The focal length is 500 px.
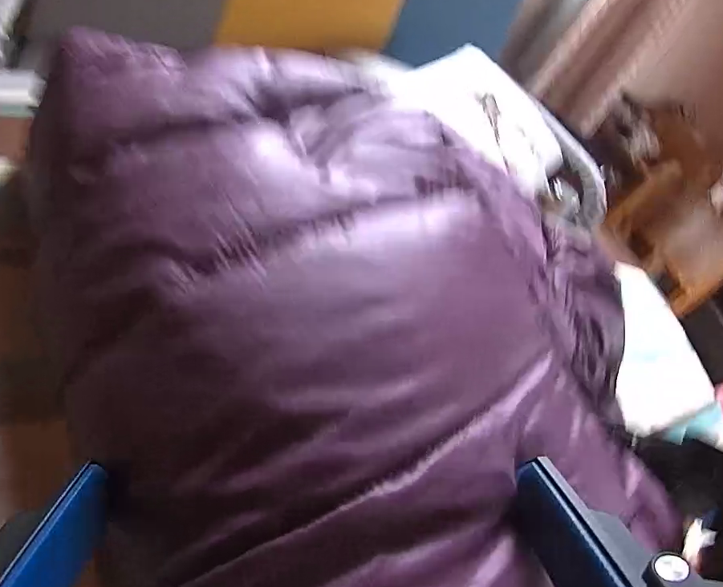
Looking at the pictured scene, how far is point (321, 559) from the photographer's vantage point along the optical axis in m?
0.084

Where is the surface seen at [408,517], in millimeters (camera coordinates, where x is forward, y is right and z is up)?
(92, 10, -44)

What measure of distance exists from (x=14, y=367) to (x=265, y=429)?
111 mm

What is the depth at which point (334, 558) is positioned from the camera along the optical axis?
84 millimetres

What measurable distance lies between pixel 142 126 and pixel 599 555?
16.1 centimetres

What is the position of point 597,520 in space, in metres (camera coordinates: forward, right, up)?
(0.084, 0.049, -0.044)

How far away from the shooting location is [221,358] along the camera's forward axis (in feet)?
0.332

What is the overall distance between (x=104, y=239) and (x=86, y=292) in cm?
1.5

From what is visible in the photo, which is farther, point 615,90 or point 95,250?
point 615,90

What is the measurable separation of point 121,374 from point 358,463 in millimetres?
59

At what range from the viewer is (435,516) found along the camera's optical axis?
0.094m

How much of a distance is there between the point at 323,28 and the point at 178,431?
104.9cm

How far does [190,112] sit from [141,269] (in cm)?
5.9

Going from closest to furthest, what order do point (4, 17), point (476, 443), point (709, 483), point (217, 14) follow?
point (476, 443) → point (709, 483) → point (4, 17) → point (217, 14)

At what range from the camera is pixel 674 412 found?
451 mm

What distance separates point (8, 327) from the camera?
5.84 inches

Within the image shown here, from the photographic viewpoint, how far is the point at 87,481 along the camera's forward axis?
9.1 cm

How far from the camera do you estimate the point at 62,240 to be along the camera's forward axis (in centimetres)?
12.8

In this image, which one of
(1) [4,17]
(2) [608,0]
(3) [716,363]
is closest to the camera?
(1) [4,17]

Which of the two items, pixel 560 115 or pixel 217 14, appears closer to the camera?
pixel 217 14

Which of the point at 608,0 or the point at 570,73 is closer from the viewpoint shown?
the point at 608,0

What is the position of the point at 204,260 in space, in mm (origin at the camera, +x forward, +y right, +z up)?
(114, -37, 8)

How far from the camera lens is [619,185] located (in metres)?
1.655
